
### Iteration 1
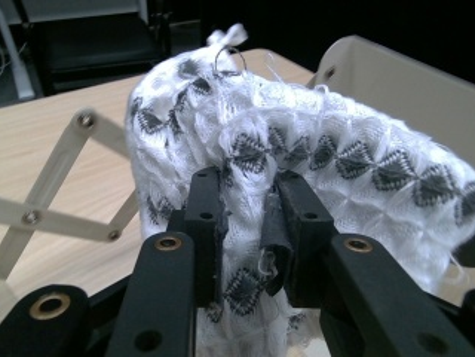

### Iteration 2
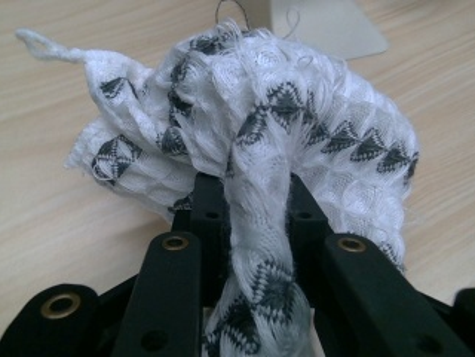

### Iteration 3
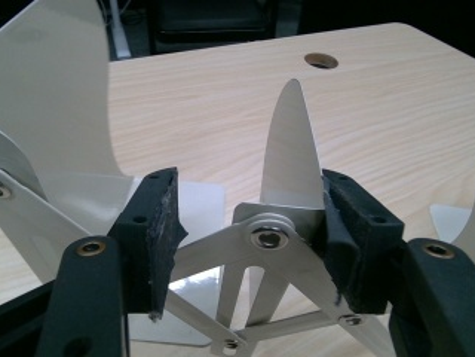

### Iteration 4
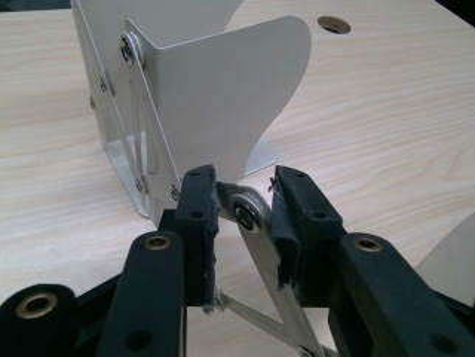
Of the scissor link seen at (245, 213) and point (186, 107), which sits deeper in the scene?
point (186, 107)
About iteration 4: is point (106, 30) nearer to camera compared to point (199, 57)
Nope.
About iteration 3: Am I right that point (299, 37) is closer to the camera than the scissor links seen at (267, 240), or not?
Nope.
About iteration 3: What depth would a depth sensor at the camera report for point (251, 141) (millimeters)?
341
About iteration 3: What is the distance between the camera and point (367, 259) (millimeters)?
73
